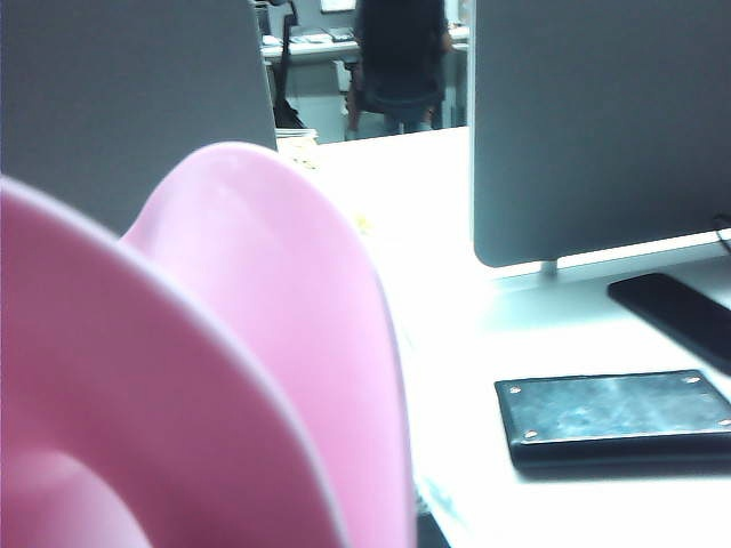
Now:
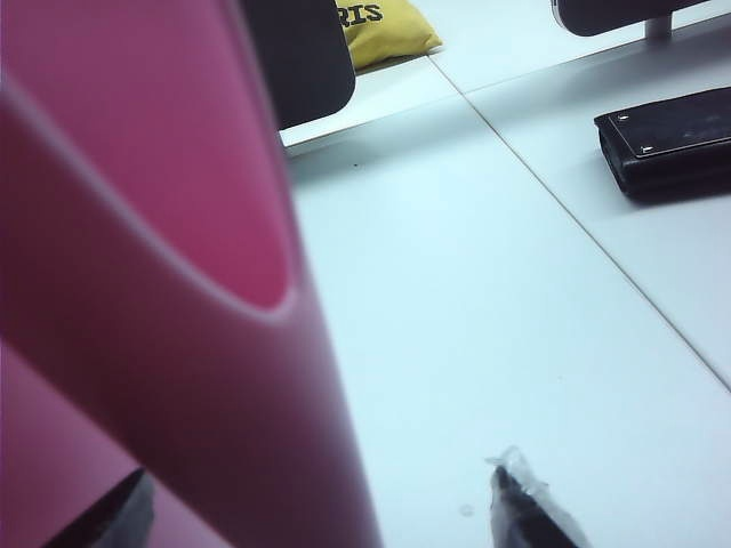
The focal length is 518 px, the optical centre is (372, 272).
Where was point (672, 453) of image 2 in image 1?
out of view
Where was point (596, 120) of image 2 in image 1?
[495, 385]
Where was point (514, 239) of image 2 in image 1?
[426, 498]
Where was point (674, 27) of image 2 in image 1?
[559, 267]
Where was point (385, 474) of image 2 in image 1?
out of view
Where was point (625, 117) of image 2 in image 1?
[516, 389]
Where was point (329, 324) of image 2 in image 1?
out of view
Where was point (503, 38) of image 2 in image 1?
[427, 233]
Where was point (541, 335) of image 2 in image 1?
out of view
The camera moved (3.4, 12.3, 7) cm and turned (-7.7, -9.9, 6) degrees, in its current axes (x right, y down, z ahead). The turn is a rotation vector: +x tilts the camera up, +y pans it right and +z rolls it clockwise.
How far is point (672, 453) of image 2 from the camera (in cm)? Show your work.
In image 1: out of view, so can't triangulate
Depth ≈ 18.3 cm
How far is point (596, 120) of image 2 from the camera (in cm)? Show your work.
In image 1: (495, 385)
Lens distortion: small
Corrected for the turn = (495, 385) rotated by (7.7, 9.9, -6) degrees = (599, 300)
Shift in y = 300 - 120 = 180 px
Pixels from centre = 300 - 272 = 28 px
Depth = (focal length * move down - pixels from centre * move ahead) / shift = (518 * 12.3 - 28 * 7) / 180 = (6371.4 - 196) / 180 = 6175.4 / 180 = 34.3 cm
